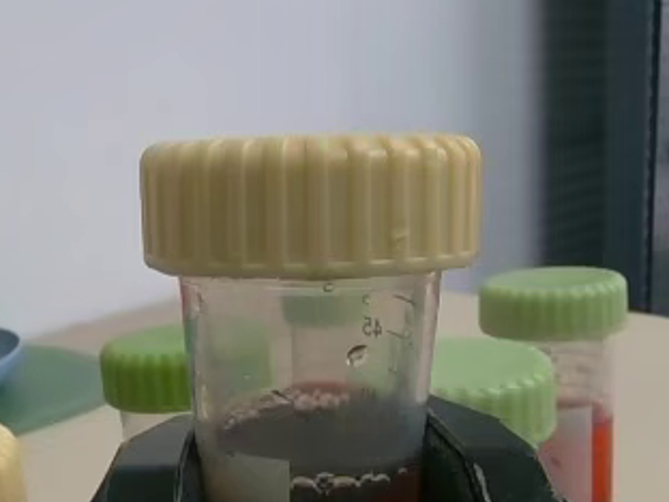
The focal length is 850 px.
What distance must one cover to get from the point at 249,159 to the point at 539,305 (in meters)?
0.141

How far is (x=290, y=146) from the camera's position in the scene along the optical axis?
2.77 inches

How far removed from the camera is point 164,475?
74mm

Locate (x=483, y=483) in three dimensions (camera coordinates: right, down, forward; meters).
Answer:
(0.013, 0.020, 0.075)

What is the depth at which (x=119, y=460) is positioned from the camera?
7.7cm

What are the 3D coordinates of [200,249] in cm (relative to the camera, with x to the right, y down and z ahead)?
(-1.2, 0.0, 7.3)

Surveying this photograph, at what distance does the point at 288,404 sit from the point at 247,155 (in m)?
0.022

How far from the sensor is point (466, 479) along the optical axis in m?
0.076

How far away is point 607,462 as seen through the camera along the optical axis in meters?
0.209

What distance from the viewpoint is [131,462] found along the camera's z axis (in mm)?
76

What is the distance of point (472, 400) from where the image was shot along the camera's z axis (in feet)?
0.453

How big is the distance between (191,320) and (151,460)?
14 mm

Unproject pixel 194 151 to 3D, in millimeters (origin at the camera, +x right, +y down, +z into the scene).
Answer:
(-12, -8, 72)

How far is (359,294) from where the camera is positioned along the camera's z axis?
7.5 centimetres

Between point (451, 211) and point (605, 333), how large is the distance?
138mm

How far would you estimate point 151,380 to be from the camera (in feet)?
0.538
